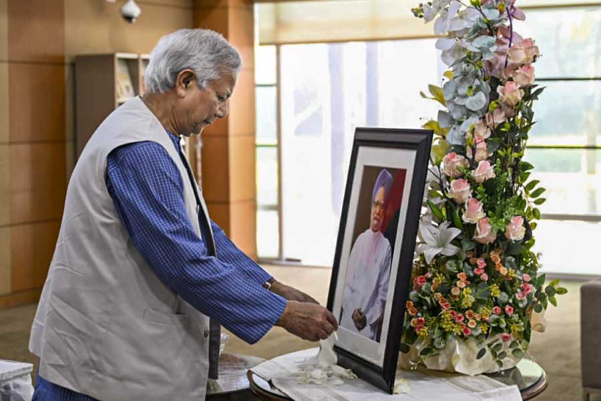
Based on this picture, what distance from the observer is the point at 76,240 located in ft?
7.40

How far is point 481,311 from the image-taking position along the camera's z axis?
227 cm

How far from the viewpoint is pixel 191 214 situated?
2248 mm

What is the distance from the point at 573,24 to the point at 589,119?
95 cm

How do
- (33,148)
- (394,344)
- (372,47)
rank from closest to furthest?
(394,344), (33,148), (372,47)

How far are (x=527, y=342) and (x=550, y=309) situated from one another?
566 cm

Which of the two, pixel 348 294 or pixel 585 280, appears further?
pixel 585 280

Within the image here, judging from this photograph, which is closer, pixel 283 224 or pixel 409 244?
pixel 409 244

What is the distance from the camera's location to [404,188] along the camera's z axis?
218cm

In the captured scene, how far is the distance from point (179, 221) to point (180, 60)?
40 centimetres

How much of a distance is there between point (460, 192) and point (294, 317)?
20.3 inches

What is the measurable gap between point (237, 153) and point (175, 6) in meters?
1.72

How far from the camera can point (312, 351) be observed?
2.60 m

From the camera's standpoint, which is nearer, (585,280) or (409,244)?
(409,244)

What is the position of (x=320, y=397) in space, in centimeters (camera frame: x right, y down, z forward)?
(5, 47, 216)

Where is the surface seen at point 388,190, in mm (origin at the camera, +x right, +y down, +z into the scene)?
(216, -24, 2244)

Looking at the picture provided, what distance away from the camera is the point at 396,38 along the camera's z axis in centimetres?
953

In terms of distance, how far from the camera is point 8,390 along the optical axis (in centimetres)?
303

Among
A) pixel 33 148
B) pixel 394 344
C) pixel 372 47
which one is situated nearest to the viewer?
pixel 394 344

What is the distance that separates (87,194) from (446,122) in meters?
0.94

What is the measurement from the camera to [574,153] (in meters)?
9.10

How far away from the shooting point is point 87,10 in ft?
28.4

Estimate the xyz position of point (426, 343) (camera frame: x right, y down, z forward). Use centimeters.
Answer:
(32, 36, 230)
